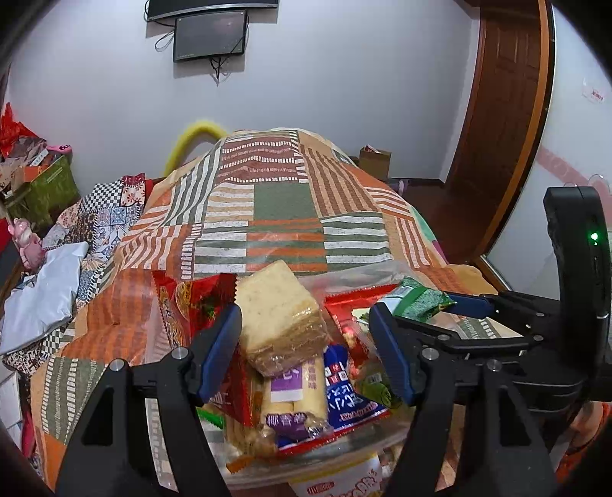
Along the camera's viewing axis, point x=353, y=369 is 18 cm out.
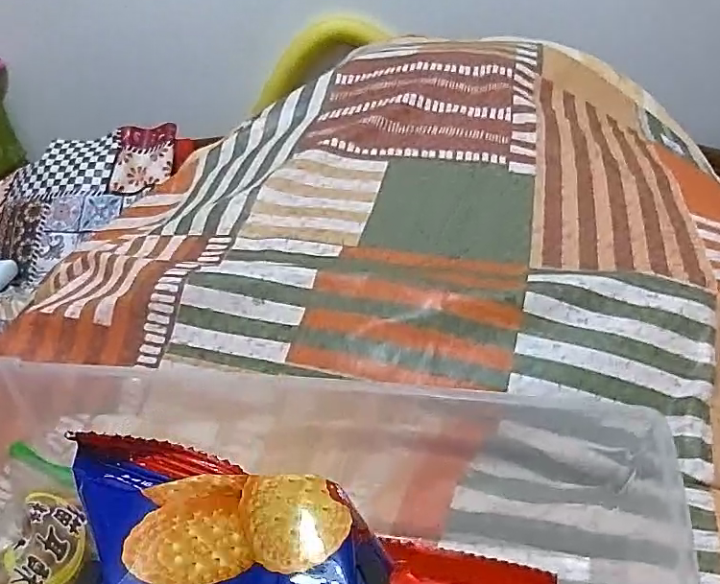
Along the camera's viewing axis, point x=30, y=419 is 22 cm out.
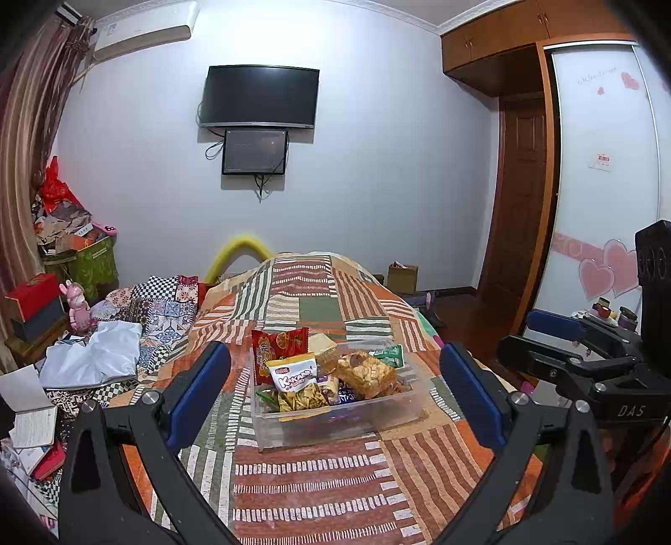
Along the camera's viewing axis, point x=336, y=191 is 171 cm out.
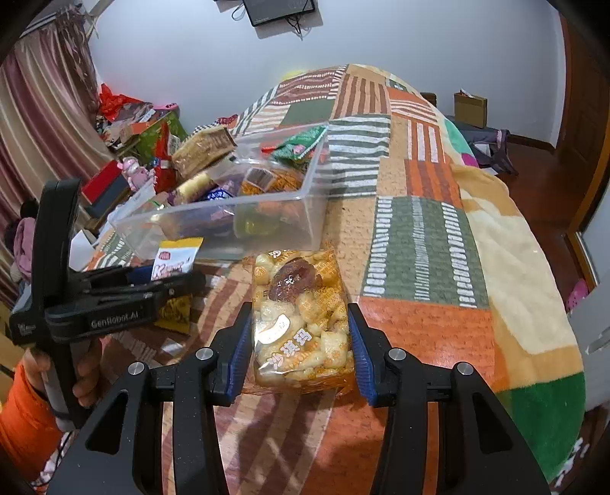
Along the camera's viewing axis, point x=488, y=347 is 11 cm out.
